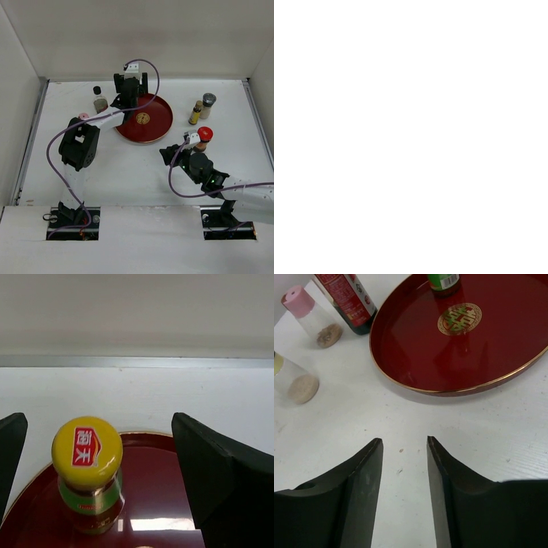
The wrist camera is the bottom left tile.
How far must I push the gripper forward so the fingertips line up with the round red tray at <165, 494> in meters? Just the number.
=> 0.013
Sideways move to line up with the green yellow-capped bottle at <88, 474>, please. (in meters) Just the number. Count right as positive.
=> -0.003
lateral delta fingertips to the round red tray at <165, 494>
(in meters) Just the number. Positive means right.
=> +0.070
